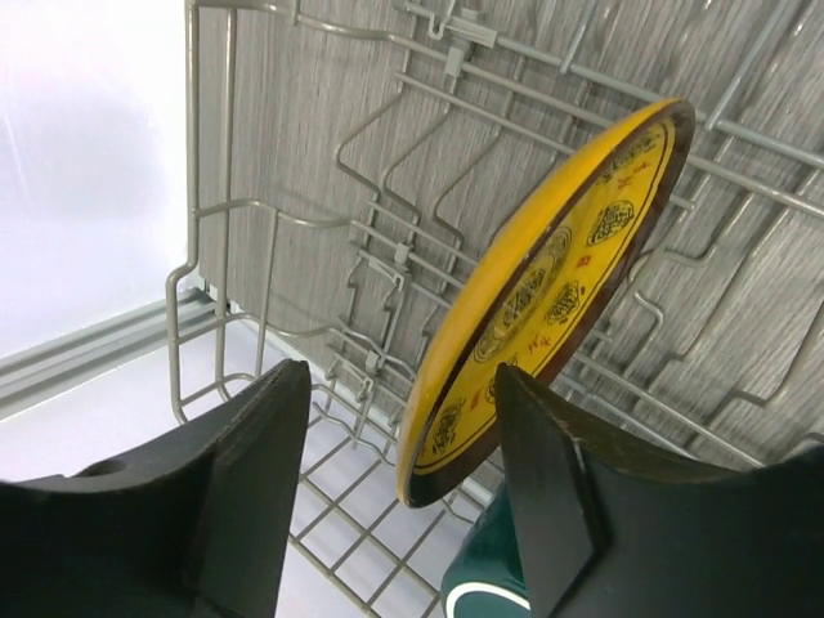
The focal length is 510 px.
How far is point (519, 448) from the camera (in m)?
0.117
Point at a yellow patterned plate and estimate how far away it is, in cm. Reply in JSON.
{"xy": [556, 264], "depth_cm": 18.7}
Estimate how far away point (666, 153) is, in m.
0.168
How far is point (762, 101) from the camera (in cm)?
17.4
